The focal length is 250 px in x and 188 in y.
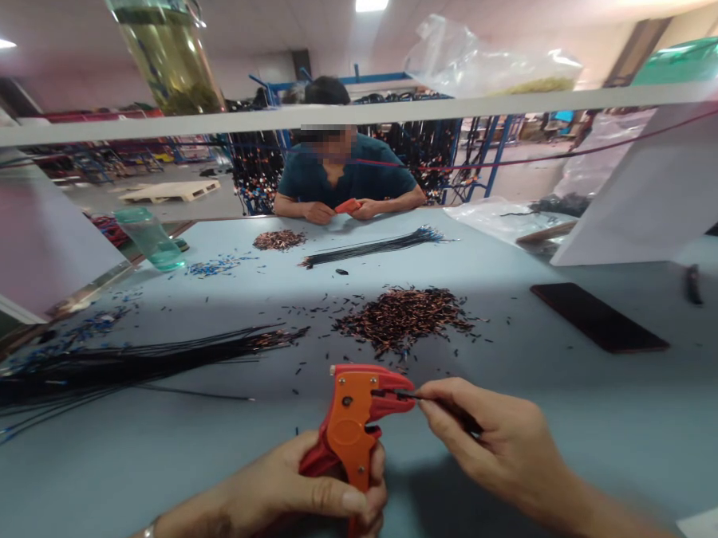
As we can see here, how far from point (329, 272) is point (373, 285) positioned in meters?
0.107

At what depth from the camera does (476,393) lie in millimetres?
190

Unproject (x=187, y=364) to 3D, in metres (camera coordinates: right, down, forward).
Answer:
(-0.237, 0.174, 0.332)

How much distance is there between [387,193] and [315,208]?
12.12 inches

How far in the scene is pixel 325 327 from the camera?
39.7cm

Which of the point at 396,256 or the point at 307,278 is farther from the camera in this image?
the point at 396,256

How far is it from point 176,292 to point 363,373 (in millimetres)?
478

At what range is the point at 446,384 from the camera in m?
0.203

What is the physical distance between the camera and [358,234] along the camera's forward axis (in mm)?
717

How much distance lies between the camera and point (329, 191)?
0.899m

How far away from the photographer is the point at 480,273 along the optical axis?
1.728 ft

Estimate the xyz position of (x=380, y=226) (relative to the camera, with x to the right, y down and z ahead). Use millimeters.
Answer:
(61, -170, 762)

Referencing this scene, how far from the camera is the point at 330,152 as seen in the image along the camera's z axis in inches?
30.44

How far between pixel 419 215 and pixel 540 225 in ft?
1.049

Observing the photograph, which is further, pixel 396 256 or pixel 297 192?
pixel 297 192

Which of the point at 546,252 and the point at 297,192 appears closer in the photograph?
the point at 546,252

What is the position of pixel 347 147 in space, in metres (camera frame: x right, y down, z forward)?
(-0.037, -0.500, 0.781)

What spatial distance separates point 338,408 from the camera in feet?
0.652

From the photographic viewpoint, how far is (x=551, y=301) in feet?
1.449

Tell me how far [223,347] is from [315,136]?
0.765 metres

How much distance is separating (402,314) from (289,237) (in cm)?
44.6
